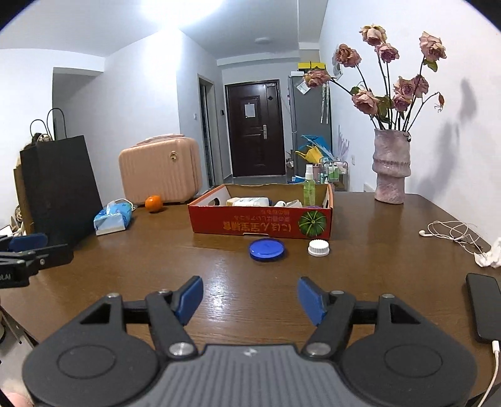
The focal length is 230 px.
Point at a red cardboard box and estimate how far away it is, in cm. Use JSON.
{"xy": [211, 215], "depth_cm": 53.2}
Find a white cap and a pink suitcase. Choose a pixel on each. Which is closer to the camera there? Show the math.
White cap: at (319, 248), depth: about 41.6 cm
Pink suitcase: at (162, 166), depth: about 77.1 cm
Compare the depths: 41.6 < 77.1
Closer: white cap
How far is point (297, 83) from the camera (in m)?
2.766
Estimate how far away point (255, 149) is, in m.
4.897
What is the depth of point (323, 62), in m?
2.707
